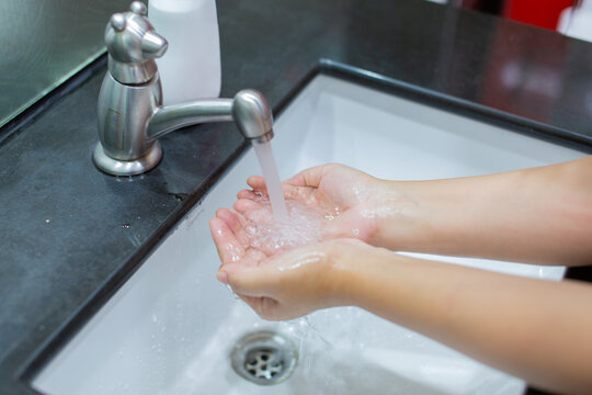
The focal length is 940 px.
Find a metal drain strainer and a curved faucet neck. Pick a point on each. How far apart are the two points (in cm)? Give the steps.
Metal drain strainer: pixel (264, 358), depth ≈ 93.0 cm
Curved faucet neck: pixel (188, 115), depth ≈ 80.2 cm
Offset in the image plane ≈ 23.6 cm
Depth offset = 93.0 − 80.2 = 12.8 cm
Total distance = √(offset in the image plane² + depth offset²) = √(23.6² + 12.8²) = 26.8 cm
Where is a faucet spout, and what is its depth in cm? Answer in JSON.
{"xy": [217, 111], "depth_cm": 77.5}
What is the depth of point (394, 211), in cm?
87.6
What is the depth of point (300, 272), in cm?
76.3
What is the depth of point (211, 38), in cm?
88.3
